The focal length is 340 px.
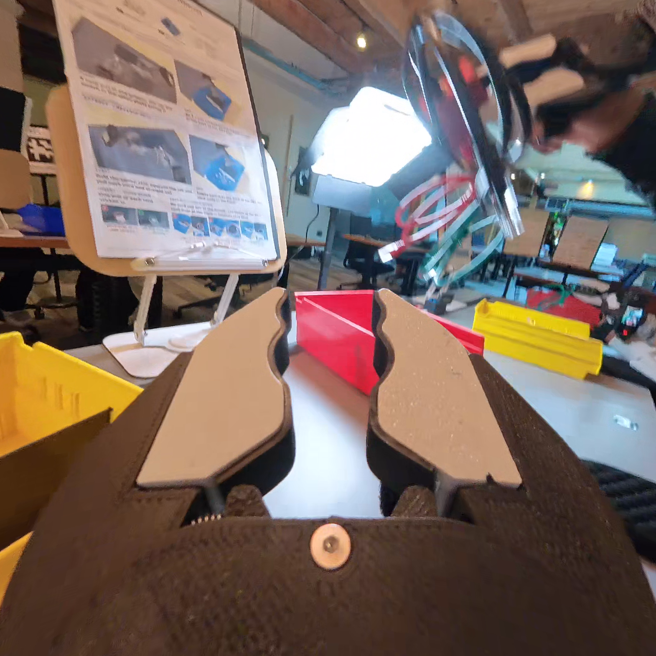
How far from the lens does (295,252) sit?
2406 mm

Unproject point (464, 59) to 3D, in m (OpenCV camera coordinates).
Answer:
(0.077, -0.152, 0.183)

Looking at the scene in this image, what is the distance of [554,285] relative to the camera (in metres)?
2.48

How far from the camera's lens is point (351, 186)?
34.91 inches

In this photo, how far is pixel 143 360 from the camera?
0.52m

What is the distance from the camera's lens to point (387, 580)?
0.05 m

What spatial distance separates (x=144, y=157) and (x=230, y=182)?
133 mm

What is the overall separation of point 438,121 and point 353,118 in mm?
521

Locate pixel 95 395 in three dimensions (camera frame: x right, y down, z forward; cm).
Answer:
(-19.7, 5.6, 29.2)

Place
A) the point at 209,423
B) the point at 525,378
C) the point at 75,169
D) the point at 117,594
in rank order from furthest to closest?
the point at 525,378 > the point at 75,169 > the point at 209,423 > the point at 117,594

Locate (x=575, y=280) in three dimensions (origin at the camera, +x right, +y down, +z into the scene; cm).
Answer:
(194.1, -38.5, 258.4)

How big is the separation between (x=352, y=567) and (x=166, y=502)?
0.03m

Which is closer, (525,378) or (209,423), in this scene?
(209,423)

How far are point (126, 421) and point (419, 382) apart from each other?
0.07 metres

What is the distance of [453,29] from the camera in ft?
0.58

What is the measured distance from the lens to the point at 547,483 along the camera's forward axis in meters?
0.06

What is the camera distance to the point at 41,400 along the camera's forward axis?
1.057 feet

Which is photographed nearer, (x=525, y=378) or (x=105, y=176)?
(x=105, y=176)

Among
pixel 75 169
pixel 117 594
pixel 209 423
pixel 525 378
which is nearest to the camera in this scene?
pixel 117 594

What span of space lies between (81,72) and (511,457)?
23.11 inches

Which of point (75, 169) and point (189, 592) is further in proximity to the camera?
point (75, 169)

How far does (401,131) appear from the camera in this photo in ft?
2.30

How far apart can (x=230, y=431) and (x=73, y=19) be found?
59.9cm
